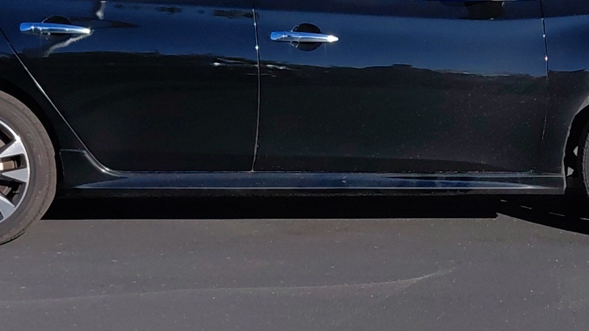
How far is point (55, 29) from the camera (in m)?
3.188
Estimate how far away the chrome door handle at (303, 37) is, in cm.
320.0
